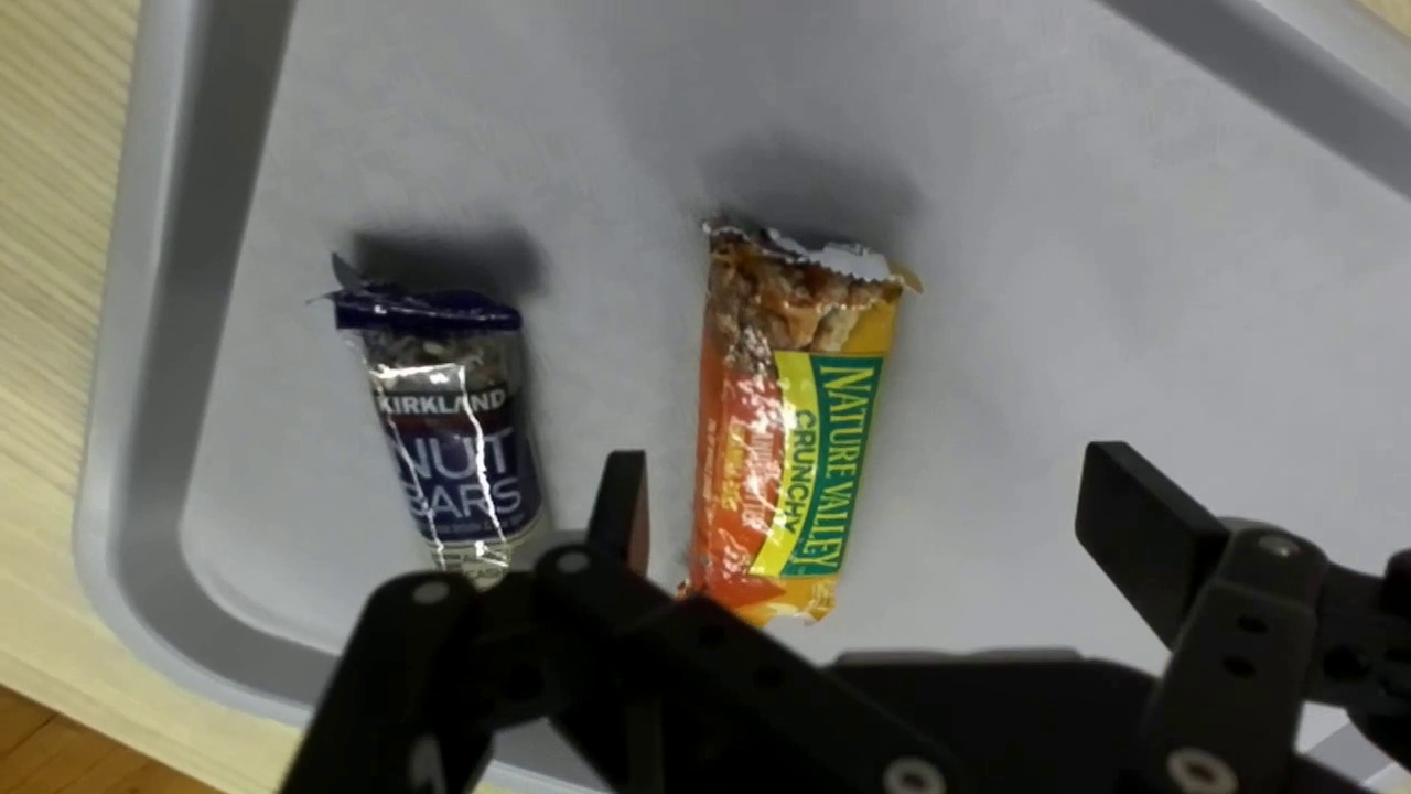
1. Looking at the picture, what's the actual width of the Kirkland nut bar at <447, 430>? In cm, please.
Close to 3.5 centimetres.
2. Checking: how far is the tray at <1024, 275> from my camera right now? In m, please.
Looks like 0.194 metres.
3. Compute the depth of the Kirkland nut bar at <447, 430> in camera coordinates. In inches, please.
It's about 7.7 inches away.
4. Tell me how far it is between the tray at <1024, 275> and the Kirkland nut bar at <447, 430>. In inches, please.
Around 5.7 inches, point to point.
